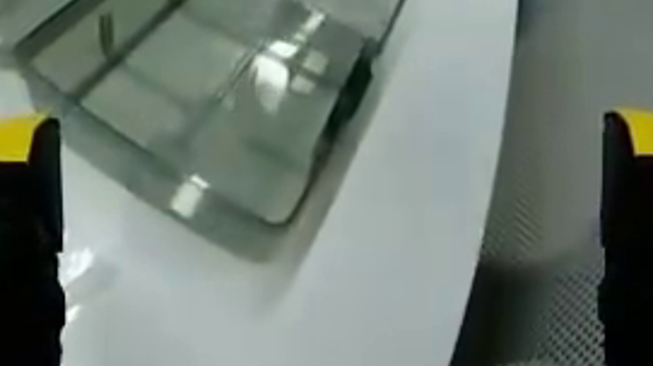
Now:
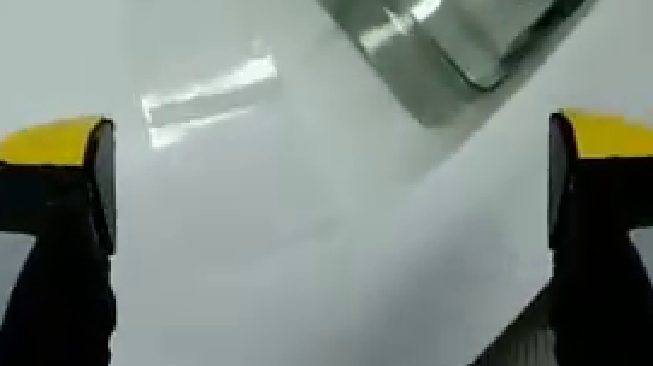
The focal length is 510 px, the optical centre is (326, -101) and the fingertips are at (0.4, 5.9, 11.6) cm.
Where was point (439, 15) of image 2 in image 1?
[229, 153]
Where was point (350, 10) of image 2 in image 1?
[140, 181]
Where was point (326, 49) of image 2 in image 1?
[135, 221]
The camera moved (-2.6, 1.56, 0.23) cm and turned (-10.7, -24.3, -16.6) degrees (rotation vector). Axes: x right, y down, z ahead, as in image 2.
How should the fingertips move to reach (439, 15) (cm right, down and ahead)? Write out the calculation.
In image 1: (229, 153)
Lens distortion: too large to triangulate
Estimated depth ≈ 21.3 cm
Right of the camera ≈ 4.9 cm
Down from the camera ≈ 5.0 cm
From the fingertips = (right, down, depth) − fingertips = (4.9, 5.0, 21.3) − (0.4, 5.9, 11.6) = (4.5, -0.9, 9.7) cm
Would the fingertips close on that exact spot? no
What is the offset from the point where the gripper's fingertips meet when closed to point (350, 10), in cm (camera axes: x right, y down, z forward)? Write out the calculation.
In image 1: (140, 181)
Lens distortion: too large to triangulate
Estimated depth ≈ 18.9 cm
Right of the camera = (x − centre x) × depth / focal length = (350 − 326) × 18.9 / 510 = 0.9 cm
Down from the camera = (y − centre y) × depth / focal length = (10 − (-101)) × 18.9 / 510 = 4.1 cm
From the fingertips = (right, down, depth) − fingertips = (0.9, 4.1, 18.9) − (0.4, 5.9, 11.6) = (0.5, -1.8, 7.3) cm
Would the fingertips close on that exact spot? no
